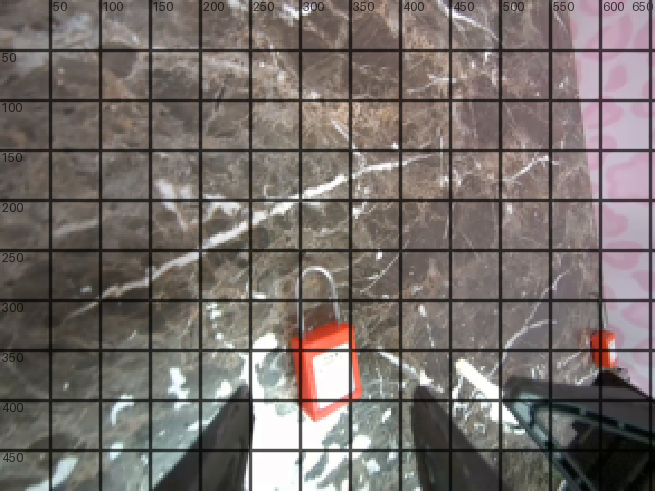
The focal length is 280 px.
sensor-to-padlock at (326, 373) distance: 171 mm
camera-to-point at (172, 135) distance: 152 mm
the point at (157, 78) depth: 150 mm
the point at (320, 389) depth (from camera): 168 mm
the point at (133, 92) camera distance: 144 mm
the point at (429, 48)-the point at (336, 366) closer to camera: the point at (336, 366)
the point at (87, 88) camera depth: 134 mm
